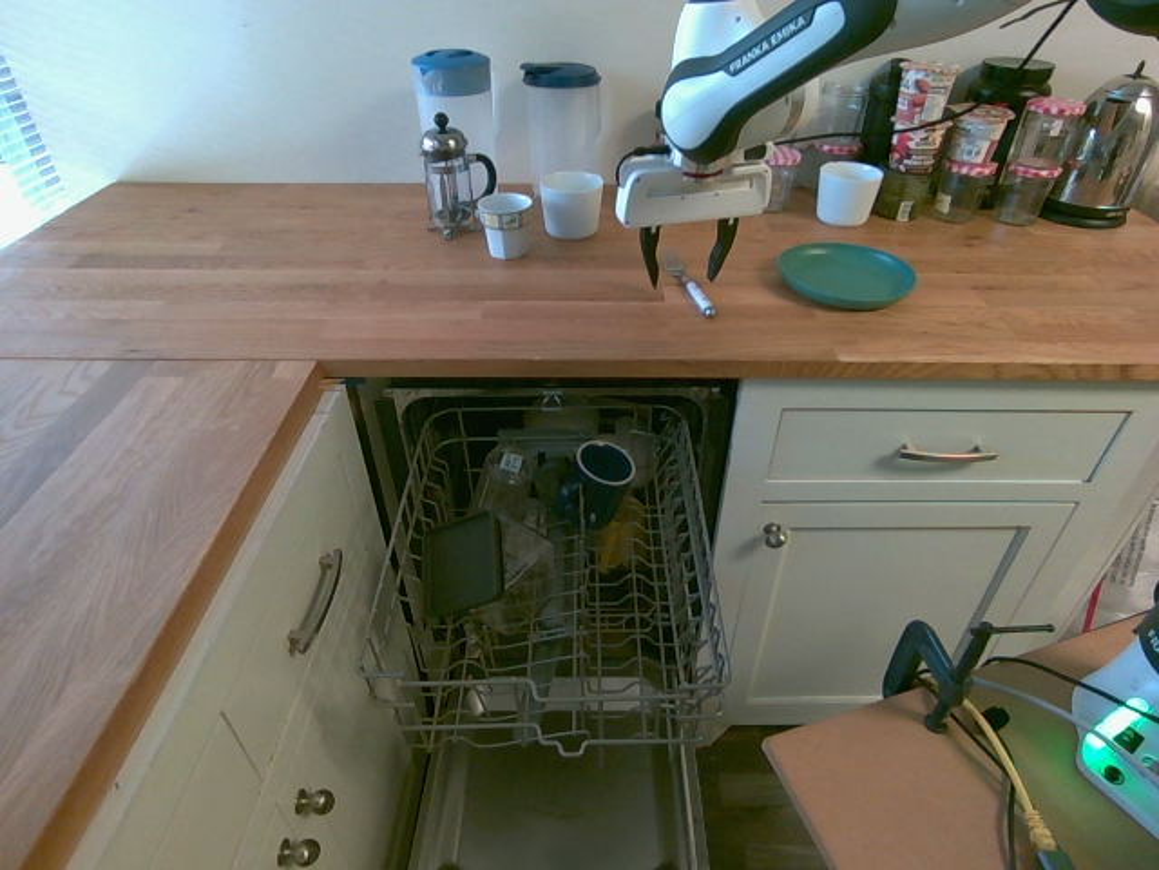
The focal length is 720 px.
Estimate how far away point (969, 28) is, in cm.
56.8
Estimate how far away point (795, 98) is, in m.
0.726
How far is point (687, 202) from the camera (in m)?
0.899
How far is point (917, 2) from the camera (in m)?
0.548
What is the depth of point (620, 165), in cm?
86.3
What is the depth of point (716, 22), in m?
0.745
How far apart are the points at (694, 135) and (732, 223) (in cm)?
25.8
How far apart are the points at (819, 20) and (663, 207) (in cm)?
33.1
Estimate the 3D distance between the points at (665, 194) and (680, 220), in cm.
4.1
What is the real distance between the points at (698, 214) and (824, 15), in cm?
34.5
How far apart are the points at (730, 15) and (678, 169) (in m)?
0.174
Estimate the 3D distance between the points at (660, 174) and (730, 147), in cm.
16.5
